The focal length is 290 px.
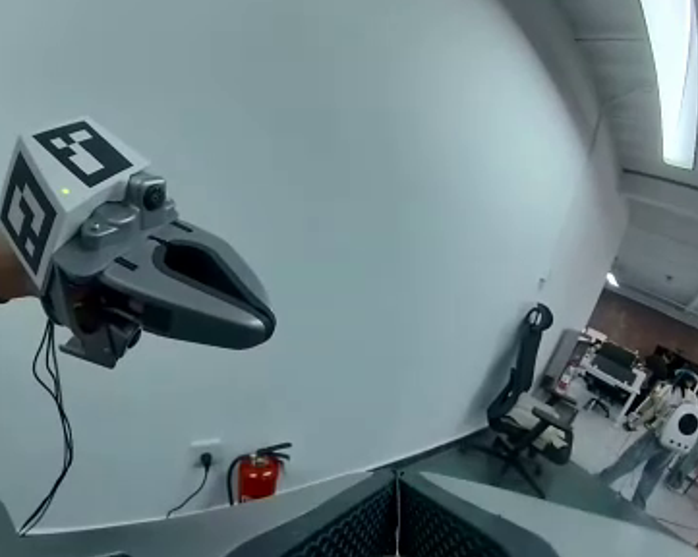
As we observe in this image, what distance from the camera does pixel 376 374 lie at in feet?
3.550

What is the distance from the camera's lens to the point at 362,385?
1.065 metres

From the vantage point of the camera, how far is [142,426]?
67.5cm

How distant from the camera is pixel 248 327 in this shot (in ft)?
0.587

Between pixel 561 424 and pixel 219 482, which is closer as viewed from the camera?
pixel 219 482

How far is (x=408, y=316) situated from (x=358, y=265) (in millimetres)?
320

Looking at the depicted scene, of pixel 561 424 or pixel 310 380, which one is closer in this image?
pixel 310 380

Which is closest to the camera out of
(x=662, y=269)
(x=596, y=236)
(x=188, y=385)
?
(x=188, y=385)

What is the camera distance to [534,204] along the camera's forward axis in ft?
4.233

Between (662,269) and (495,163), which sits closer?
(495,163)

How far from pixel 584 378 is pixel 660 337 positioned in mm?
1714

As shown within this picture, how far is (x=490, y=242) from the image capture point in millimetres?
1194

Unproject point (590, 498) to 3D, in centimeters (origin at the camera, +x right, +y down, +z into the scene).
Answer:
(178.3, 160.7, 135.0)

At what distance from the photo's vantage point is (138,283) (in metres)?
0.163

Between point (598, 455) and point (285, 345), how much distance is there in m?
3.397

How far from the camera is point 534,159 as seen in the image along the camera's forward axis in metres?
1.184

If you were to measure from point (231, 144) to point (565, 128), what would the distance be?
157.8 centimetres

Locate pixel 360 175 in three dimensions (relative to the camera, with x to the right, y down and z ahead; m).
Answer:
(0.028, -0.289, 0.816)

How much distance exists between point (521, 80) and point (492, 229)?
647 millimetres

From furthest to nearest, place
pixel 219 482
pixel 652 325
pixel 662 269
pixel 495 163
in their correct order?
pixel 652 325, pixel 662 269, pixel 495 163, pixel 219 482

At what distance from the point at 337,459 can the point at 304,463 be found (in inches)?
6.53

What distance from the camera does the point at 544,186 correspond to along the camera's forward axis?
4.251 feet

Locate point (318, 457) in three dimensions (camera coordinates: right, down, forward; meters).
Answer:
(-0.146, 0.718, 1.064)
